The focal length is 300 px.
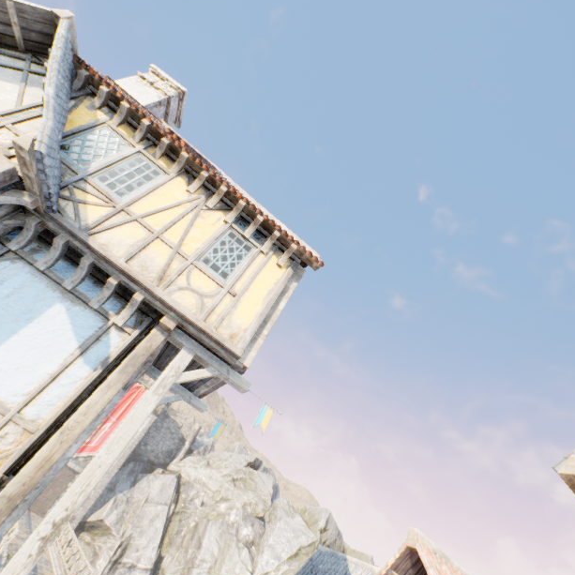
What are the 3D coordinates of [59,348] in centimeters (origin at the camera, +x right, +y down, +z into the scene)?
(-356, 95, 465)

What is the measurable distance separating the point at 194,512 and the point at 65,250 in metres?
39.2

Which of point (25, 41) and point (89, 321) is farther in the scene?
point (25, 41)

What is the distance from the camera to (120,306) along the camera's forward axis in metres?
5.39

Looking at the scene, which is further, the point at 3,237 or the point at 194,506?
the point at 194,506

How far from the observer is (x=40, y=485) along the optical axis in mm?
5654

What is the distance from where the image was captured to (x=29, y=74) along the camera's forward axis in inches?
224

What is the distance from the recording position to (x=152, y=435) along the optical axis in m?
37.5

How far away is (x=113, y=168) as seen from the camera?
5.91 meters

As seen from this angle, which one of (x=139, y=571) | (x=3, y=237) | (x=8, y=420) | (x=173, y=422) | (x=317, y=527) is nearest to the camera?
(x=8, y=420)

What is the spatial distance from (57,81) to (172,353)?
5285 mm

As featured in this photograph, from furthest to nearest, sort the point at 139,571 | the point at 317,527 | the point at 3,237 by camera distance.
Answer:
the point at 317,527 → the point at 139,571 → the point at 3,237

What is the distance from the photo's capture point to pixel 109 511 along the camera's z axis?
99.0 feet

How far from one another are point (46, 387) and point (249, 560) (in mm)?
33770

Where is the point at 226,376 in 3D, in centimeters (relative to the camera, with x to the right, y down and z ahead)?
(-116, 167, 562)

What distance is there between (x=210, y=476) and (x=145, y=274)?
39.9m

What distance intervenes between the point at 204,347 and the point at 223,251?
6.65 ft

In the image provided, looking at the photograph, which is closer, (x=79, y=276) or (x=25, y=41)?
(x=79, y=276)

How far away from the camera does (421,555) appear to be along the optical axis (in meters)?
5.62

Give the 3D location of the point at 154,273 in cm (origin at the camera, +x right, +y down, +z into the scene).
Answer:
(-241, -26, 537)

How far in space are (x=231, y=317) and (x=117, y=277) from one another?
208cm

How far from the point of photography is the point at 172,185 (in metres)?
6.47

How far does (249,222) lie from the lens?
7.09 meters
